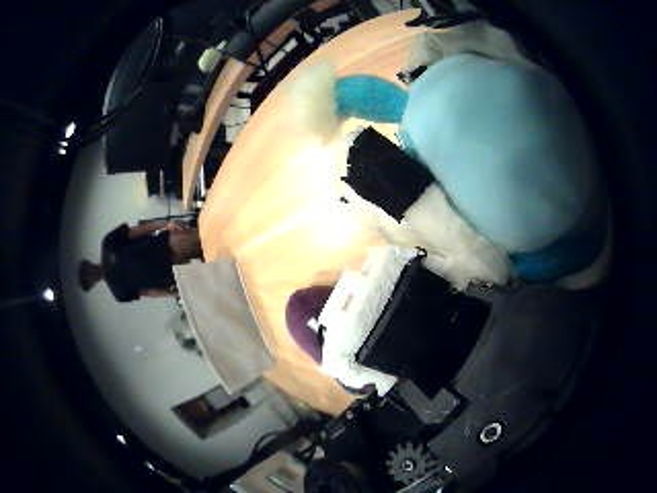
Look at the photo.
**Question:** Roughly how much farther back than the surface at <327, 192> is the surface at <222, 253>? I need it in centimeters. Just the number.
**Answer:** 26.1

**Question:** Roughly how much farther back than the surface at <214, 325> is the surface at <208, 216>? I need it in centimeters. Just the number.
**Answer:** 22.7

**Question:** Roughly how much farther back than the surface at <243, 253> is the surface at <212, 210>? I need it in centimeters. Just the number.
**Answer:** 11.7

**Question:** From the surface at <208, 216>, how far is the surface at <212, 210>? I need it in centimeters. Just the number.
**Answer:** 7.4

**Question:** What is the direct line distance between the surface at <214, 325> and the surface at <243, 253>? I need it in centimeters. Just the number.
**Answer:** 18.2

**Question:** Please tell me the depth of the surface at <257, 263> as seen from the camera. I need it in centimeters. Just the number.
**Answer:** 30.0

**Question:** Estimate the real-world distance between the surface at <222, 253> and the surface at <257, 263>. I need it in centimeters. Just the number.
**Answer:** 23.5

